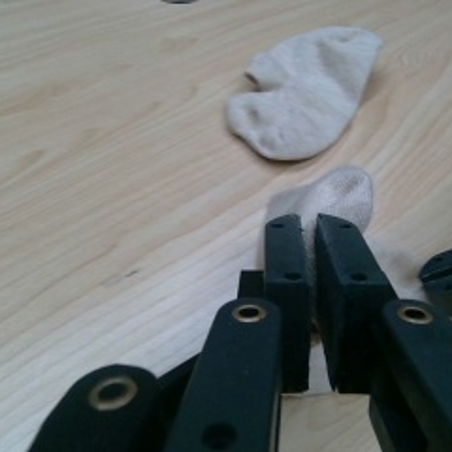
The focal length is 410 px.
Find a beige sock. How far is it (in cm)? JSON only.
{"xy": [290, 117], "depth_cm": 26.7}
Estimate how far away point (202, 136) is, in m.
0.272
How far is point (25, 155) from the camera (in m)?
0.251
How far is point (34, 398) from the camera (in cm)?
16.3
